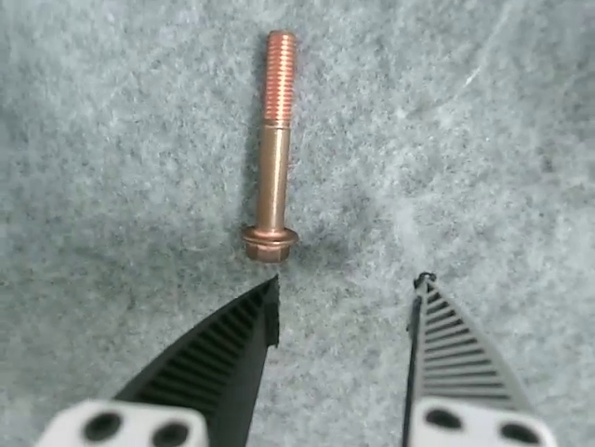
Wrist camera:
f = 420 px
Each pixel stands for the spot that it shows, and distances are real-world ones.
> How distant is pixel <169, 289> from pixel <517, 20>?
About 0.152 m apart.
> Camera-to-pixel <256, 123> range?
Roughly 0.144 m.
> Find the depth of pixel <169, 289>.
Depth: 0.169 m.
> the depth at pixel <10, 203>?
0.168 m, roughly.
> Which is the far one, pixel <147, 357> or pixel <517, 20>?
That would be pixel <147, 357>.
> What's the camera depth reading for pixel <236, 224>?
Roughly 0.156 m from the viewpoint.
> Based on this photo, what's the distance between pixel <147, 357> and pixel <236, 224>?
About 0.075 m, straight-line.
